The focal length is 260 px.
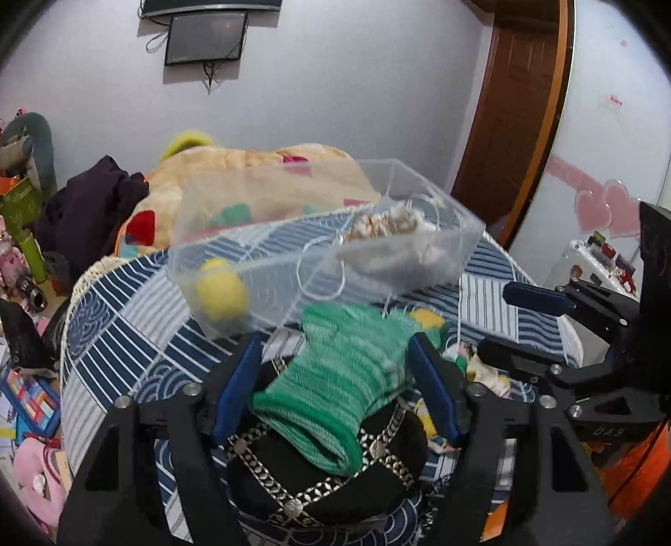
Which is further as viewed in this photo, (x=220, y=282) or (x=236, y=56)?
(x=236, y=56)

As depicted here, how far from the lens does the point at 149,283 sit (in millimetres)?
218

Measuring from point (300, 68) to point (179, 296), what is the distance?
4.960 ft

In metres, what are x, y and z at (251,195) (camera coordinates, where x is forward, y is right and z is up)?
(0.281, -0.096, 0.089)

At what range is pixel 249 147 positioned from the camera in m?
1.351

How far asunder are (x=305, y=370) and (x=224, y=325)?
0.101 meters

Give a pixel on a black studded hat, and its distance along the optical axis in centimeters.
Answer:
(327, 485), 8.6 centimeters

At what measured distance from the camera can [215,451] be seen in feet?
0.416

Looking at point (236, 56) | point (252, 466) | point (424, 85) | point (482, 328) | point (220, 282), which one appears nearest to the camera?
point (252, 466)

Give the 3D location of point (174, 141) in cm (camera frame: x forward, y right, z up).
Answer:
(109.3, -88.1, 71.4)

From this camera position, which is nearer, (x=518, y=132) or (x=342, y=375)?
(x=342, y=375)

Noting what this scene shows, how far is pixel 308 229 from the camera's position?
307 mm

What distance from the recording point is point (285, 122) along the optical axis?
4.401ft

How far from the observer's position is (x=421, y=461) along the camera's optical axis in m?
0.108

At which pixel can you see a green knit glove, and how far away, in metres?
(348, 374), 0.106 metres

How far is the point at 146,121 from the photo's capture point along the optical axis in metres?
0.943

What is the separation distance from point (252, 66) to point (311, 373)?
5.053ft

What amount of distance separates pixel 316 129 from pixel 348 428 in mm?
1675

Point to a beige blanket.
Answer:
[251,174]

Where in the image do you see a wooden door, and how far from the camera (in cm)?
(518, 102), 133.7 cm

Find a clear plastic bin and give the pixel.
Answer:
(463,246)

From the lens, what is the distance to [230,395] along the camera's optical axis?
0.248 ft

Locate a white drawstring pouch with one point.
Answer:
[395,234]
